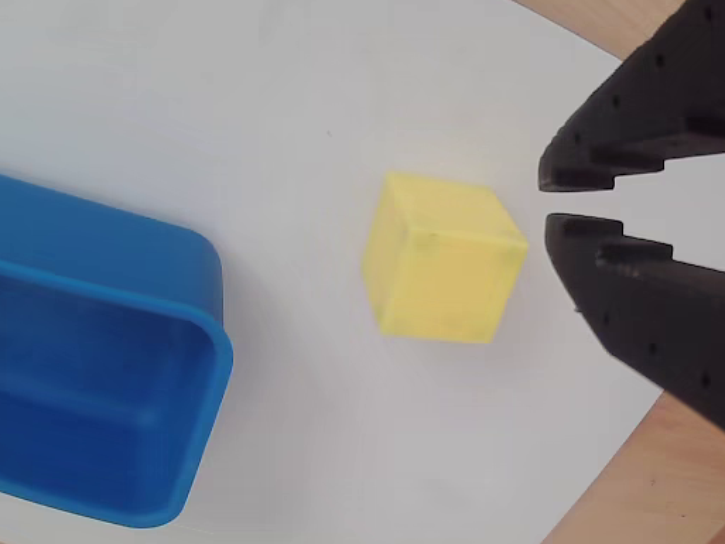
Am I right that point x=413, y=492 is closer to the camera than point x=252, y=41, or not? (yes/no) No.
In three-dimensional space, how far apart are point x=26, y=314 and point x=233, y=40? Round it. Tell me briefly. As the crow flies, point x=26, y=314 to point x=233, y=40 is 7 inches.
From the camera, how far is point x=26, y=314? Round it. Tell me briefly. Measured from the camera, point x=26, y=314 is 10 inches away.
For this image, is point x=276, y=201 less than 4.7 inches away from the camera? (yes/no) No.
Compute the norm of the vector from point x=60, y=311 to point x=252, y=41. Round it. Use a full sentence. The segment joining point x=60, y=311 and point x=252, y=41 has a length of 6 inches.
depth from camera for point x=60, y=311
Round it. Tell me briefly. The range from the camera to point x=60, y=311 is 10 inches.
Can you tell how far point x=233, y=40 is from the camera? Round it. Use a full sentence. As far as I can tell, point x=233, y=40 is 9 inches from the camera.
